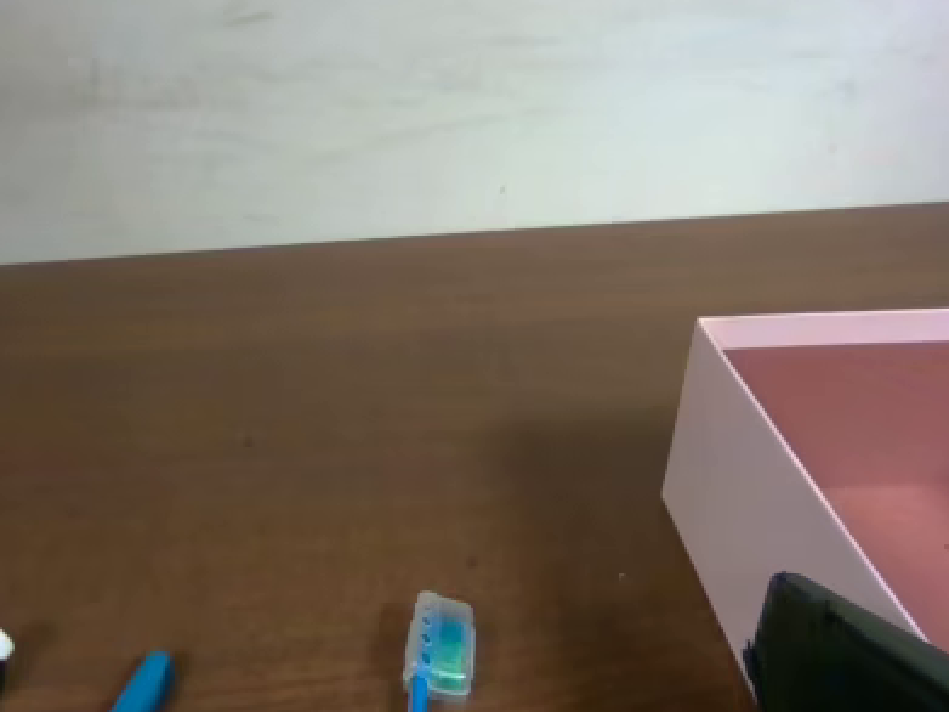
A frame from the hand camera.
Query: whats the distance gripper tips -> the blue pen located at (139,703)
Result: 20.5 cm
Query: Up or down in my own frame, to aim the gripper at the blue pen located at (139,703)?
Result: down
